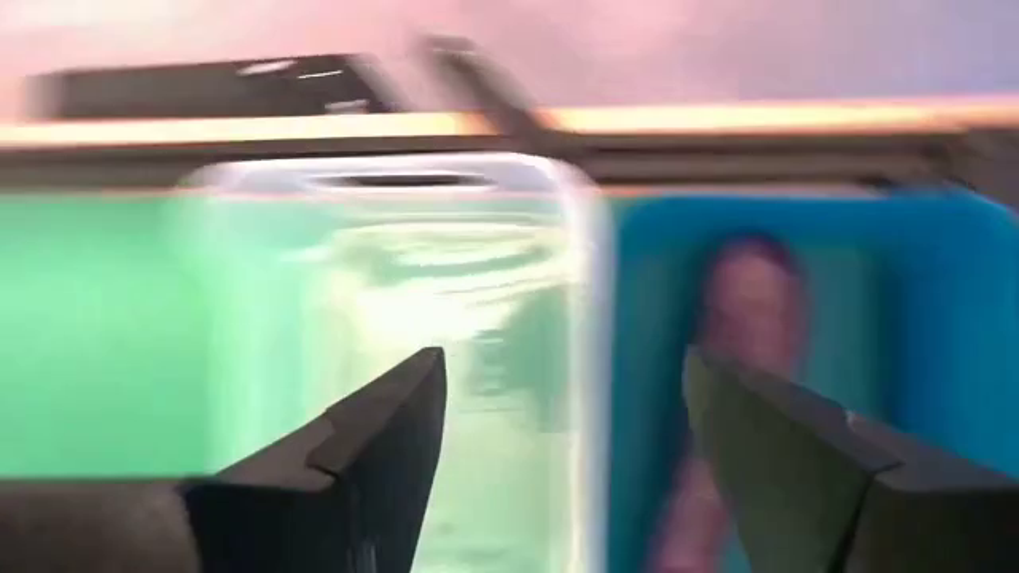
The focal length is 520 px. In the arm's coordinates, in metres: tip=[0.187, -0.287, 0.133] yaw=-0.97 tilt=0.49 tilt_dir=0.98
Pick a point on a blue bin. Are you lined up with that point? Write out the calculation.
Blue bin: pixel (879, 276)
Where the gripper would land: (584, 351)
Error right in the image ≈ 0.127 m
Error up in the image ≈ 0.033 m
Image right, in the arm's axes = (cos(yaw), sin(yaw)) = (cos(-0.97), sin(-0.97)) = (0.565, -0.825)
Image up, in the arm's axes = (-sin(yaw), cos(yaw)) = (0.825, 0.565)
Move = error right × image right + error up × image up = 0.127 × (0.565, -0.825) + 0.033 × (0.825, 0.565) = (0.099, -0.086) m
New position = tip + move = (0.187, -0.287) + (0.099, -0.086) = (0.286, -0.373) m
Distance to move = √(0.099² + (-0.086)²) = 0.131 m
Lined up (within 0.02 m)? 0.131 ≥ 0.02, so no
